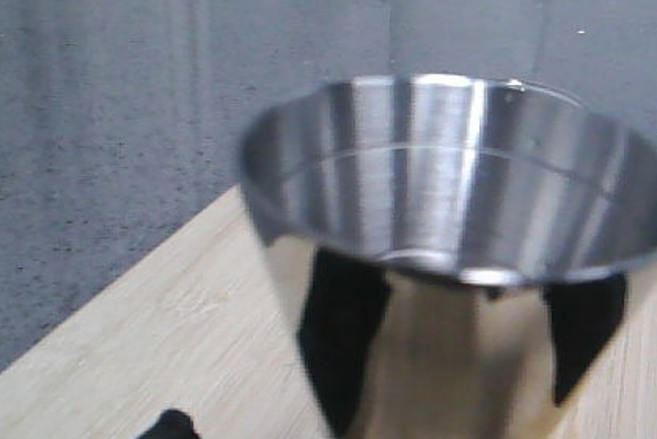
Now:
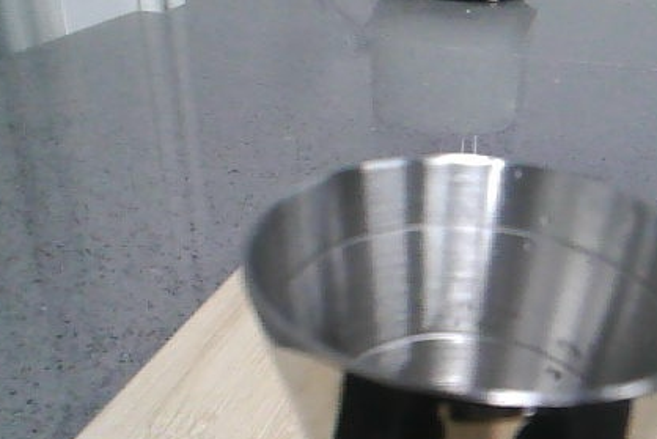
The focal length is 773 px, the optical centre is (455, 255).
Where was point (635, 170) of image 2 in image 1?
[655, 118]
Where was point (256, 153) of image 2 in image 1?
[274, 74]
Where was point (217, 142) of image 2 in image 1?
[234, 61]
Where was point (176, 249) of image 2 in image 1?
[190, 153]
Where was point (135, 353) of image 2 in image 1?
[145, 243]
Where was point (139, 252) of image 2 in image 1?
[152, 153]
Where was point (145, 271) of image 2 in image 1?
[157, 171]
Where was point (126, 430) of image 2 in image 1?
[135, 302]
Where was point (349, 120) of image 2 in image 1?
[368, 51]
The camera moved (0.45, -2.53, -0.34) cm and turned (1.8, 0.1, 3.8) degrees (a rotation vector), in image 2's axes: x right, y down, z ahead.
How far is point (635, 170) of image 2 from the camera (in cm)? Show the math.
Match in image 1: (655, 118)
Lens distortion: small
Without the rotation = (655, 118) rotated by (-1.8, -0.1, -3.8) degrees = (644, 130)
Parallax in y = 130 - 170 = -40 px
Pixels from centre = 130 - 255 = -125 px
Depth = (focal length * move down - pixels from centre * move ahead) / parallax = (773 * (-2.53) - (-125) * (-0.34)) / (-40) = (-1955.69 - 42.5) / (-40) = -1998.19 / (-40) = 50.0 cm
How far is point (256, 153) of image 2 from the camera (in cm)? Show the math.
Match in image 1: (274, 74)
Lens distortion: small
Without the rotation = (274, 74) rotated by (-1.8, -0.1, -3.8) degrees = (263, 112)
Parallax in y = 112 - 153 = -41 px
Pixels from centre = 112 - 255 = -143 px
Depth = (focal length * move down - pixels from centre * move ahead) / parallax = (773 * (-2.53) - (-143) * (-0.34)) / (-41) = (-1955.69 - 48.62) / (-41) = -2004.31 / (-41) = 48.9 cm
